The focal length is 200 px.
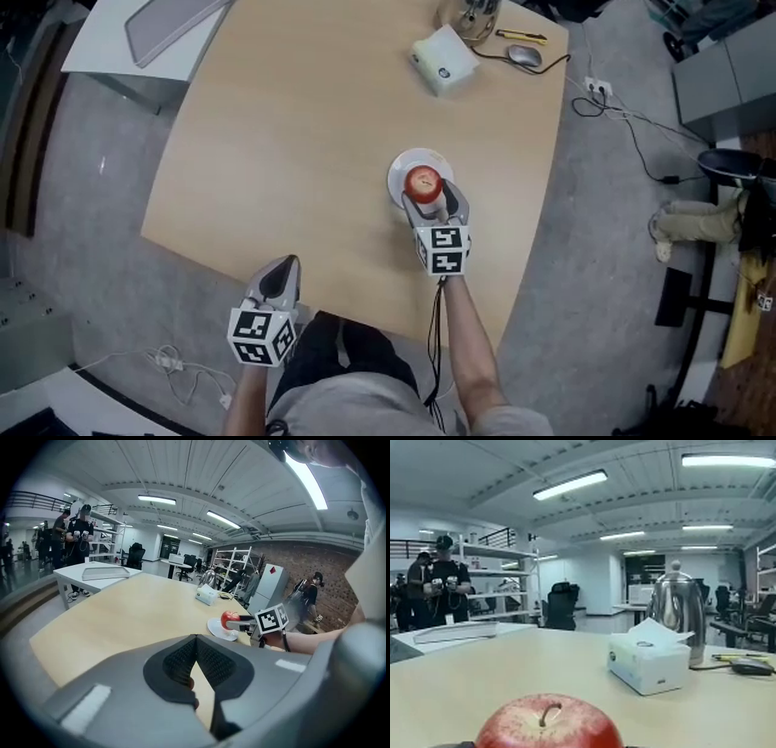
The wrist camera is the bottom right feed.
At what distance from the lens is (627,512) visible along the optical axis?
493.5cm

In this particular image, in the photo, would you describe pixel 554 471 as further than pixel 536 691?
Yes

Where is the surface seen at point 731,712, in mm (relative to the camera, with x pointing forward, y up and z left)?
(224, -150, -217)

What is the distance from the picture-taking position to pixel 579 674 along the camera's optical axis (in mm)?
386

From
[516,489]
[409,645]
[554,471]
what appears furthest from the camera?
[516,489]

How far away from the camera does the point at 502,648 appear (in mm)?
603

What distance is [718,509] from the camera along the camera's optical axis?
440.7 cm

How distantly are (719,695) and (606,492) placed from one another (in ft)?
14.130

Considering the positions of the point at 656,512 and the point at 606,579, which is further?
the point at 606,579

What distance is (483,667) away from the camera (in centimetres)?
42.4

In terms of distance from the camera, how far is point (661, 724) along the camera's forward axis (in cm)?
21.1

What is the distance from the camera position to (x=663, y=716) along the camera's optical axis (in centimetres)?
22.9

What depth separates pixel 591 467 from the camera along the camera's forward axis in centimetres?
301.6

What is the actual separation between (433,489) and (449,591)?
98.33 inches

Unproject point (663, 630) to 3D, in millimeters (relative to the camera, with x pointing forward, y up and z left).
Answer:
(376, -63, -153)

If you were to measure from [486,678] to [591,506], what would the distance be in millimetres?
4729

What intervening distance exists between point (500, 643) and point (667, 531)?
583.5 cm

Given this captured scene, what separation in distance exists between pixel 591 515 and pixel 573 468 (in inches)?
70.30

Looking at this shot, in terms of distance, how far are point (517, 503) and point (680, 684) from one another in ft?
14.809

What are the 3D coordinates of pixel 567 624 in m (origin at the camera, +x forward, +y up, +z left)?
(2.837, -0.428, 0.223)

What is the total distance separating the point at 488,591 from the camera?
12.064ft

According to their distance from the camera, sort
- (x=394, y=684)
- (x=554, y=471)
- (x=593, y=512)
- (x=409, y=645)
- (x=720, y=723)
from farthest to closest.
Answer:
1. (x=593, y=512)
2. (x=554, y=471)
3. (x=409, y=645)
4. (x=394, y=684)
5. (x=720, y=723)

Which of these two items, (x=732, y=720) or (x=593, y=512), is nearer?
(x=732, y=720)
